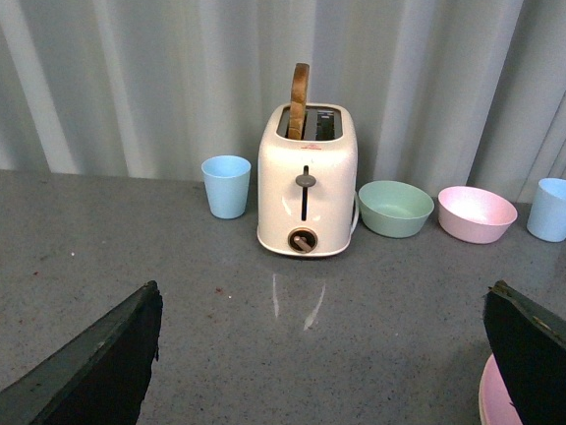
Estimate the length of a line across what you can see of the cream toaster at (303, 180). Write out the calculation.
Physical span ~ 12.3 cm
Edges: (258, 180), (355, 180)
Apparent span = 355 - 258 = 97 px
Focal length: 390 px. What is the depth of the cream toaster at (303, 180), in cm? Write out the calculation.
Distance from the camera = focal length * physical span / apparent span = 390 * 12.3 / 97 = 49.5 cm
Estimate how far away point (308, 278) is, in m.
0.532
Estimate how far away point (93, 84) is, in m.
0.699
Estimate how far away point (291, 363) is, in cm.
41.3
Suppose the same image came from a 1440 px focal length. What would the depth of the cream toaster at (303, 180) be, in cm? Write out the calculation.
Distance from the camera = focal length * physical span / apparent span = 1440 * 12.3 / 97 = 182.6 cm
